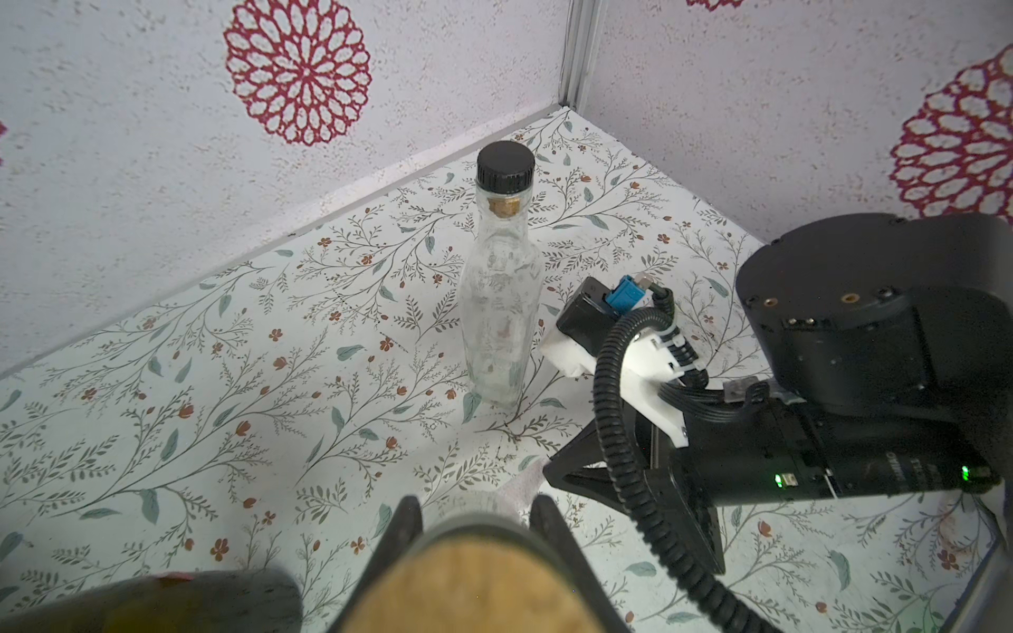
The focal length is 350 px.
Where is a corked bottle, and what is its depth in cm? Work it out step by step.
Position in the image: (501, 278)
Edge pixels: (464, 267), (542, 278)
Apparent size = √((542 - 464)² + (278 - 267)²) = 79 px
Actual size ≈ 5.3 cm
Distance = focal length · actual size / apparent size = 350 · 5.3 / 79 = 23.5 cm
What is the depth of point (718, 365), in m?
0.40
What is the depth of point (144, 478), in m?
0.36
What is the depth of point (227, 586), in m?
0.24
